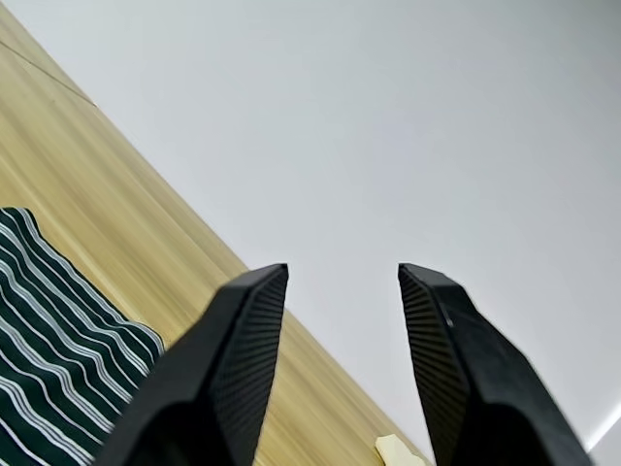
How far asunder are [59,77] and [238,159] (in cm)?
45.5

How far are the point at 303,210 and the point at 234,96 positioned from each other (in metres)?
0.301

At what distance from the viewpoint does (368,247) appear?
0.644 meters

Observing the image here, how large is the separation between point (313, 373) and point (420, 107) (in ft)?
1.950

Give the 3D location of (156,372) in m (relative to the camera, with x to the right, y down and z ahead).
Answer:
(-0.031, 0.025, 0.059)

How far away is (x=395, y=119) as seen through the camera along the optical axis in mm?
642

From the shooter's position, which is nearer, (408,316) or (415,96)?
(408,316)

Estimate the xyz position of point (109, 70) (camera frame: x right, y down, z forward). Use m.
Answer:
(-0.477, -0.417, 0.686)

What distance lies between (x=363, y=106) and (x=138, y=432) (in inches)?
27.71

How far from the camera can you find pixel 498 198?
622mm

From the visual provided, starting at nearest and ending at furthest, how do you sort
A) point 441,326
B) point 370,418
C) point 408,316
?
1. point 441,326
2. point 408,316
3. point 370,418

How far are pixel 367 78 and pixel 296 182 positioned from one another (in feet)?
0.901

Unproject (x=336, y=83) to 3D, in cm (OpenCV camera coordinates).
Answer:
(5.1, -36.6, 65.3)

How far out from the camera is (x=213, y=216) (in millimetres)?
672

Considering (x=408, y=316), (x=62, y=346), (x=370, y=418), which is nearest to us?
(x=408, y=316)

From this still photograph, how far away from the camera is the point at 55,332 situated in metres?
0.234

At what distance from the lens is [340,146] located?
0.650 meters

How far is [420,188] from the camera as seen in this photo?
0.636m

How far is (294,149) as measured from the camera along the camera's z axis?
657 mm

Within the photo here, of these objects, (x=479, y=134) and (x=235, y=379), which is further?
(x=479, y=134)

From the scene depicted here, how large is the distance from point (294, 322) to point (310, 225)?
8.70 inches

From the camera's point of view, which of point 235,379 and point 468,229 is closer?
point 235,379

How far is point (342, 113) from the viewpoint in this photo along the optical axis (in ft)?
2.133
